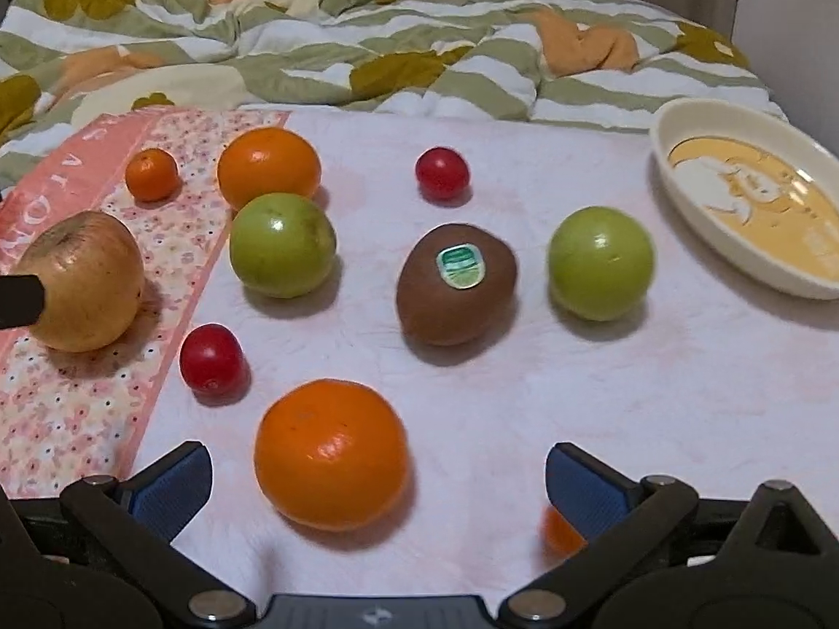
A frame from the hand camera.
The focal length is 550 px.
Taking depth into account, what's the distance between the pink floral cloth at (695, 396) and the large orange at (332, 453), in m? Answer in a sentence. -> In the real scene, the pink floral cloth at (695, 396) and the large orange at (332, 453) are separated by 0.176 meters, point to point.
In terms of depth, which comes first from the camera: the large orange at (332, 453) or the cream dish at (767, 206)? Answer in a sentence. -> Looking at the large orange at (332, 453) and the cream dish at (767, 206), what sits nearer the lens is the large orange.
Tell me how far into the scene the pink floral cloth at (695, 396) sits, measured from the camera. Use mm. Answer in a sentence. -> Along the camera's viewing axis, the pink floral cloth at (695, 396) is 229 millimeters out.
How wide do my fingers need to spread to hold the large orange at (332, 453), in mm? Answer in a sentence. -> The real-world width of the large orange at (332, 453) is close to 57 millimeters.
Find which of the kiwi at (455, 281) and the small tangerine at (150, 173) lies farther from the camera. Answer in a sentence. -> As for the kiwi at (455, 281) and the small tangerine at (150, 173), the farther away is the small tangerine.
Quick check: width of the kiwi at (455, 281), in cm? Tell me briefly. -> The kiwi at (455, 281) is approximately 5.0 centimeters in width.
